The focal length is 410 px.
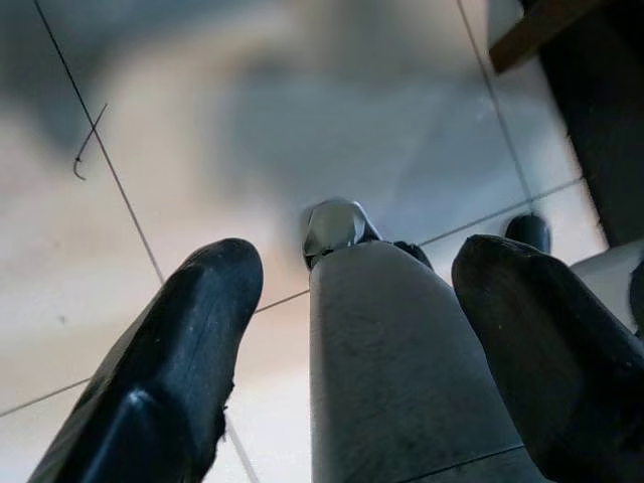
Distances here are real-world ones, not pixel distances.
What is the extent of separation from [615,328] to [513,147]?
608 millimetres

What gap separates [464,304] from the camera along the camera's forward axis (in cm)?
10.1

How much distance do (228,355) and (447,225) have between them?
1.819 ft

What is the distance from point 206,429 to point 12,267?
0.680 m

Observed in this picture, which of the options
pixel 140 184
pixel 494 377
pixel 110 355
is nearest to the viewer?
pixel 110 355

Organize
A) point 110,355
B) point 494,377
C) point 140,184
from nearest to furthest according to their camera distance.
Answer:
point 110,355
point 494,377
point 140,184

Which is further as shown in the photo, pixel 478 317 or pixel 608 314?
pixel 478 317

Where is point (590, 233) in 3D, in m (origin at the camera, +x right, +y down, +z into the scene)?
(0.393, -0.011, 0.610)

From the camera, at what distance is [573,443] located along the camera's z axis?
0.065 meters

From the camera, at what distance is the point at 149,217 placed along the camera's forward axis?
0.584 metres

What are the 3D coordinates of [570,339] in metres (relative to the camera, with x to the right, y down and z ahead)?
(0.038, 0.015, 0.064)

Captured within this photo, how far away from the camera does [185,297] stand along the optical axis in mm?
68

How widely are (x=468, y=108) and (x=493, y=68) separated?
0.223ft

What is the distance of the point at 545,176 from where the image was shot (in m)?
0.608

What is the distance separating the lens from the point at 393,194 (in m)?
0.587

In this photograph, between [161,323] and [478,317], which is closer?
[161,323]

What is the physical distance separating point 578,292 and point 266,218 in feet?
1.721

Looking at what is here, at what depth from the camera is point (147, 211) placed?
58.4cm

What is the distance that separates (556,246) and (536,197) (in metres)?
0.078

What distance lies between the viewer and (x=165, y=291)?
0.227 ft

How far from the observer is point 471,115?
1.958ft

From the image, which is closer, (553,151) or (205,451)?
(205,451)

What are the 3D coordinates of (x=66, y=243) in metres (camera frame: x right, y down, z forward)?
(-0.373, 0.002, 0.587)
